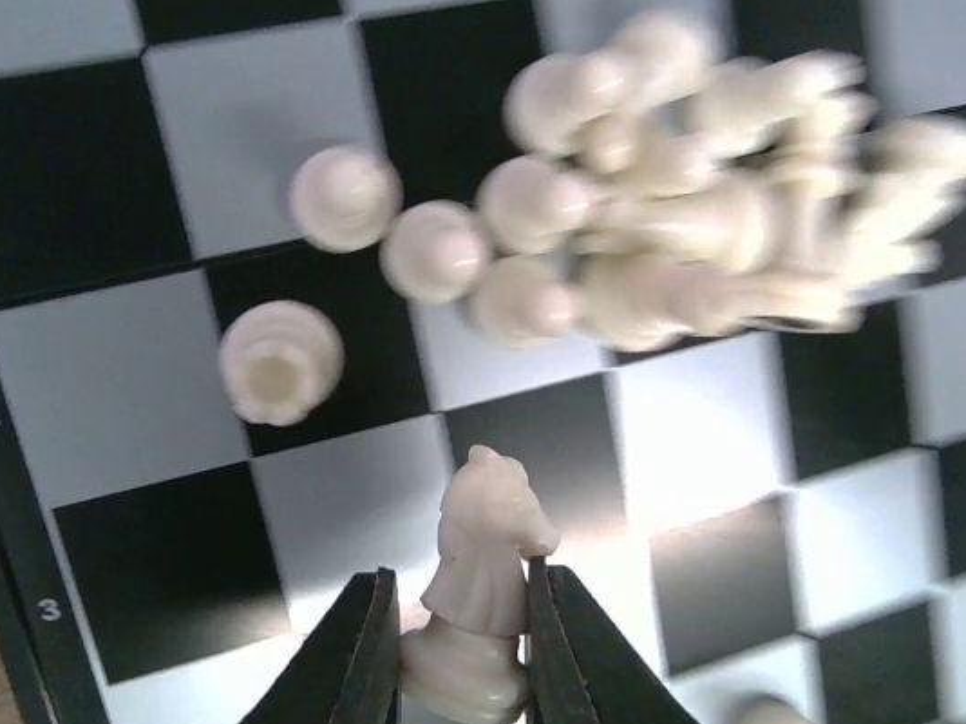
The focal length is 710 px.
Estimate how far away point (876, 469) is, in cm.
14.0
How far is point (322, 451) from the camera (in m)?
0.12
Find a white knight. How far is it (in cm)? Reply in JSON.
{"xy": [487, 536], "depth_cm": 9.6}
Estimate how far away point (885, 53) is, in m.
0.13
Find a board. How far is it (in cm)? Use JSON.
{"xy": [216, 147], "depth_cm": 10.9}
